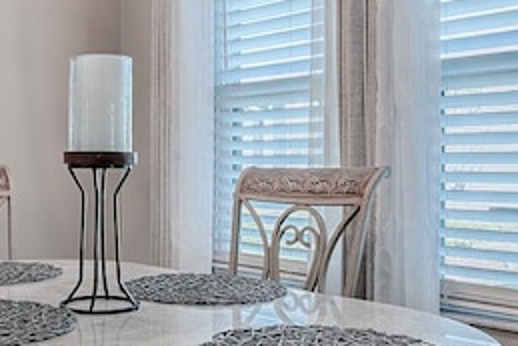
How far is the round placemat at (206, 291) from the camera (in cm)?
156.9
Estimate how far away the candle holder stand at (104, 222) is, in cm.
139.6
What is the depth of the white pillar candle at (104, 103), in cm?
125.9
